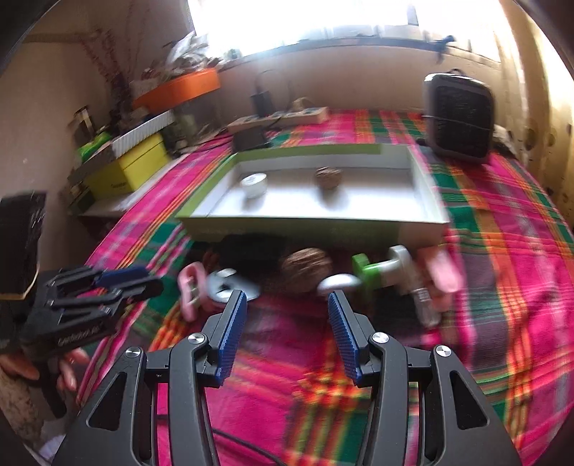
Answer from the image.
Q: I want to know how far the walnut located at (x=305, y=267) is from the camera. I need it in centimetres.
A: About 14.2 cm.
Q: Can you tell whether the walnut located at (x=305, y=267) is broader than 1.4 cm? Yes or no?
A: Yes
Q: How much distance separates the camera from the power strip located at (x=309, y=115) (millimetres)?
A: 433 mm from the camera.
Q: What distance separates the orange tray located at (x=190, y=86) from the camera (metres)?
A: 0.448 m from the camera.
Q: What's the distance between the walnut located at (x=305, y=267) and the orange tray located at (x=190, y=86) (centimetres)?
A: It comes to 59.6 cm.
